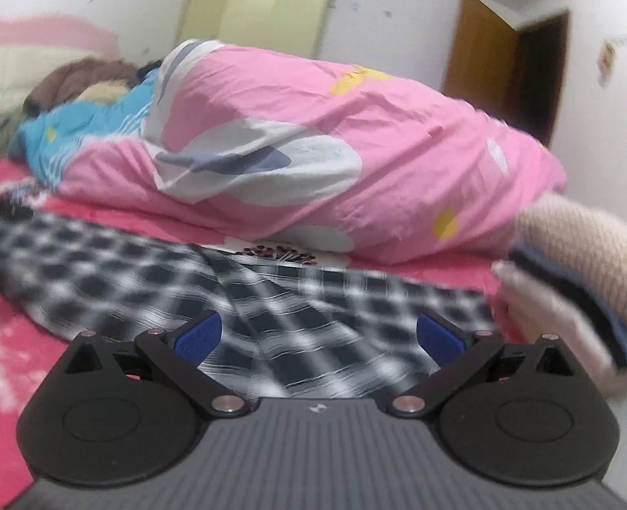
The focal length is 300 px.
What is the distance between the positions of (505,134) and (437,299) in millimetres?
487

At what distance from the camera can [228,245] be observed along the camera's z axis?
46.4 centimetres

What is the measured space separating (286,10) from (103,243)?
6.932ft

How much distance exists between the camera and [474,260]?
607 mm

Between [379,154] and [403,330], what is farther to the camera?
[379,154]

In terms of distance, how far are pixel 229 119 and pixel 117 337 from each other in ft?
1.067

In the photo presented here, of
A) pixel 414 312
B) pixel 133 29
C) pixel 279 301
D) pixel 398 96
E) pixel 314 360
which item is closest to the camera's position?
pixel 314 360

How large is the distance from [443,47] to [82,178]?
2.659 m

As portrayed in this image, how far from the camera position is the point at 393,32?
1.974 metres

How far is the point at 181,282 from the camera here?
0.337 metres

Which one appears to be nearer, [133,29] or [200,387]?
[200,387]

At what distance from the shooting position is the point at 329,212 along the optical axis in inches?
16.69

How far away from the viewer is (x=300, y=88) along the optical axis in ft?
1.393

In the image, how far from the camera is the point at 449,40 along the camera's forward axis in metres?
1.915

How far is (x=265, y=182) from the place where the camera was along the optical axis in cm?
40.6

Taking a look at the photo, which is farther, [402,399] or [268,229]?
[268,229]

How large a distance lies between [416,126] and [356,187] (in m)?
0.186

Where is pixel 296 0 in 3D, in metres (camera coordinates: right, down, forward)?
(-0.128, -1.770, 1.596)

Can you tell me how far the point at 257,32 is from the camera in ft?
5.606

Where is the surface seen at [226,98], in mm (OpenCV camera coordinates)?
(-129, -229, 397)

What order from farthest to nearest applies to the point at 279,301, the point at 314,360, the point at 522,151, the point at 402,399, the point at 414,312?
the point at 522,151 > the point at 414,312 > the point at 279,301 > the point at 314,360 > the point at 402,399

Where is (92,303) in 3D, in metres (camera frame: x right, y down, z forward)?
(-0.228, 0.053, 0.256)

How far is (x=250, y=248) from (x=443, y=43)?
2567 millimetres
